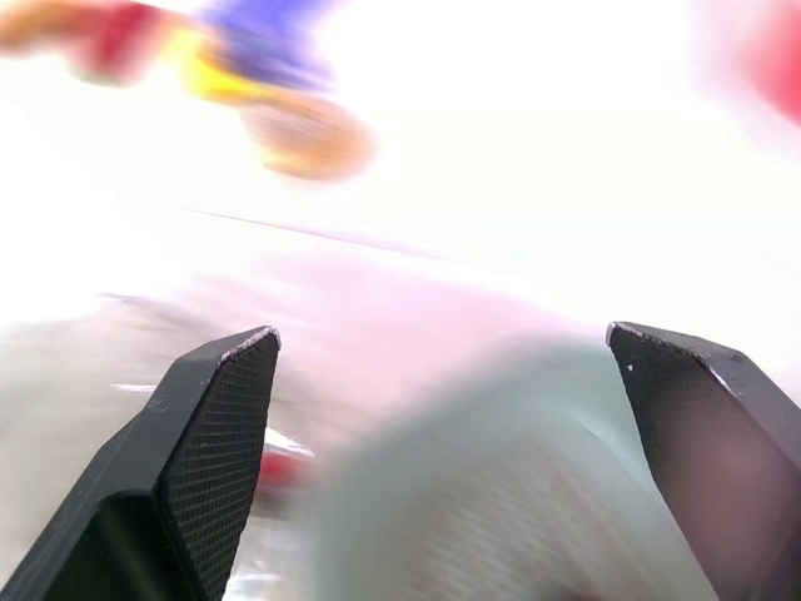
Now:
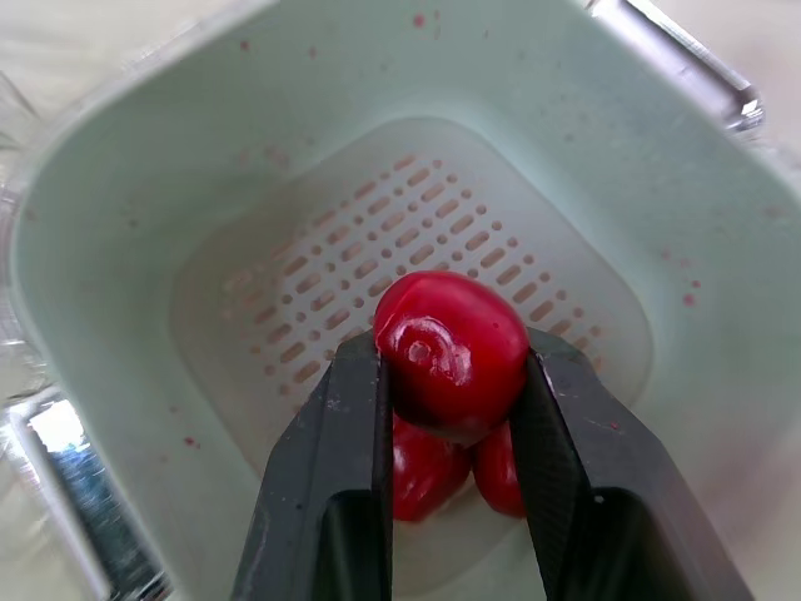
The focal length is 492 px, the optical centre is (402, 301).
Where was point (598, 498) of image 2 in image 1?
on the gripper
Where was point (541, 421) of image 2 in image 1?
on the gripper
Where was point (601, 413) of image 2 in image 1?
on the gripper
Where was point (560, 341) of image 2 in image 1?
on the gripper
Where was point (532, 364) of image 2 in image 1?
on the gripper
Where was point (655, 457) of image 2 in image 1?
on the gripper
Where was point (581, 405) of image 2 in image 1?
on the gripper
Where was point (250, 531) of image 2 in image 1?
on the gripper
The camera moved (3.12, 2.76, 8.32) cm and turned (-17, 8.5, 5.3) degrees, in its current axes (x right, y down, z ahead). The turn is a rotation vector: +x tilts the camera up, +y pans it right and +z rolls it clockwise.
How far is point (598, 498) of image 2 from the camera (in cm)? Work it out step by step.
In image 1: it moves with the camera, so can't triangulate
Depth by eye ≈ 5.8 cm
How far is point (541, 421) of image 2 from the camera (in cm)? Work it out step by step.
In image 1: it moves with the camera, so can't triangulate
Depth by eye ≈ 7.1 cm
